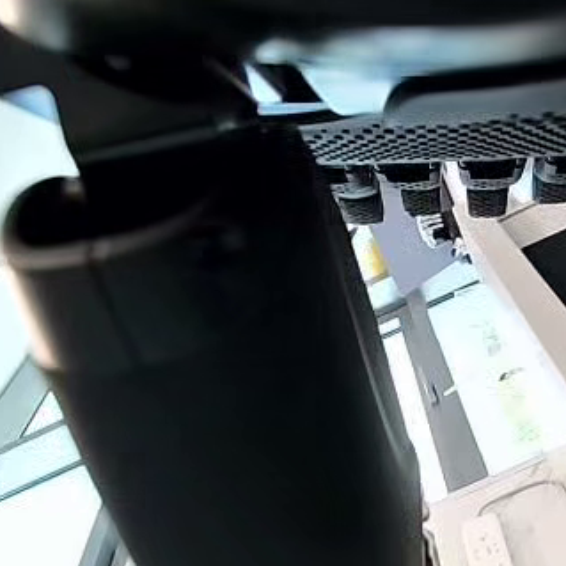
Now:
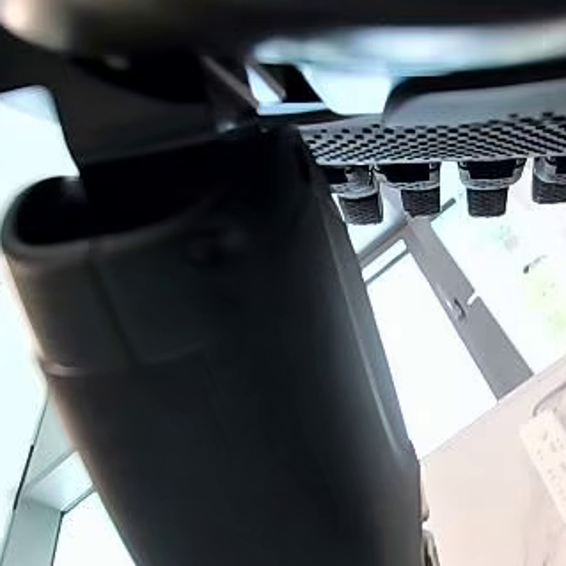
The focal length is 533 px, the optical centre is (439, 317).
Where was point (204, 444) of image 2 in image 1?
on the gripper
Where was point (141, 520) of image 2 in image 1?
on the gripper
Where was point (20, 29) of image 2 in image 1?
on the gripper
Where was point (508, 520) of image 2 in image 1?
out of view
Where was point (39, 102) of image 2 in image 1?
on the gripper
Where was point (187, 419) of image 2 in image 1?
on the gripper
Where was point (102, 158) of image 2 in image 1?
on the gripper
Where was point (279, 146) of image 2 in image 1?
on the gripper
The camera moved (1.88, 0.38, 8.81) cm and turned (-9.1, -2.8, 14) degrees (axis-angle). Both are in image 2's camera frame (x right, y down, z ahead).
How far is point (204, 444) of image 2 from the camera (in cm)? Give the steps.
In image 1: it moves with the camera, so can't triangulate
Depth ≈ 5.2 cm
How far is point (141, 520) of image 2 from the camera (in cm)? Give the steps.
In image 1: it moves with the camera, so can't triangulate
Depth ≈ 5.3 cm
